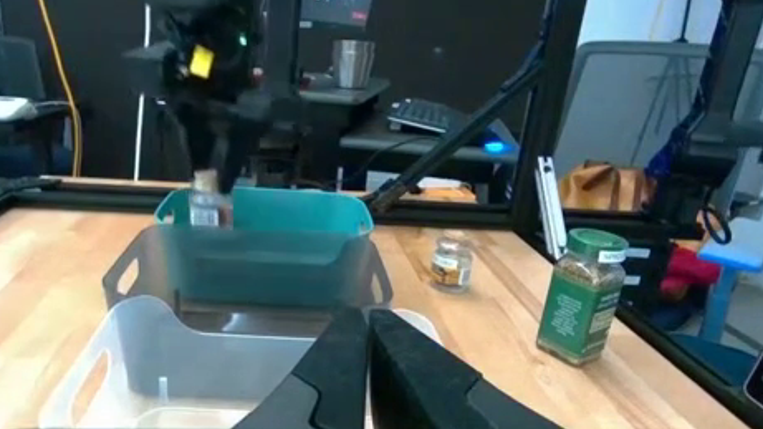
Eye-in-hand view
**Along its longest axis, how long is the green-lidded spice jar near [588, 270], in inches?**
4.4 inches

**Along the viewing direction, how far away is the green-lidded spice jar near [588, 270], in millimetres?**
429 millimetres

